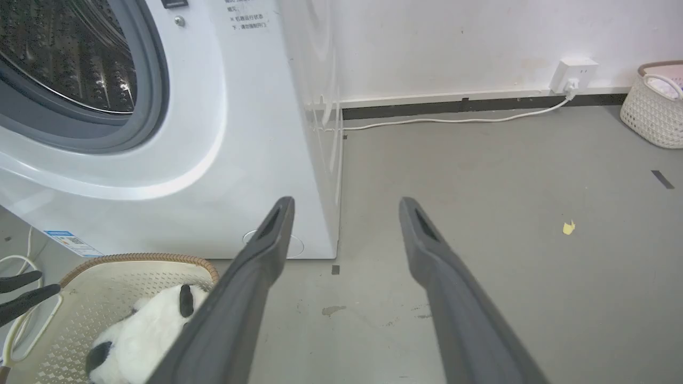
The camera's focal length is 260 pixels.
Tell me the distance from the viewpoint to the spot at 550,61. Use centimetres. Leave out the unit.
72.2
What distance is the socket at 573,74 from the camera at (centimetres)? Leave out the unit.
71.3
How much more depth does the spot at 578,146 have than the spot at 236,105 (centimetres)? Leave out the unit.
42.4
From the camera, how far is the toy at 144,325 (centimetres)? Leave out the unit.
37.5
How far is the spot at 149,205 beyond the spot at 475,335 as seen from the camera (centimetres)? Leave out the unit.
35.2
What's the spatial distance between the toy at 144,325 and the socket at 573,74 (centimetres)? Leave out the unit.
114.3
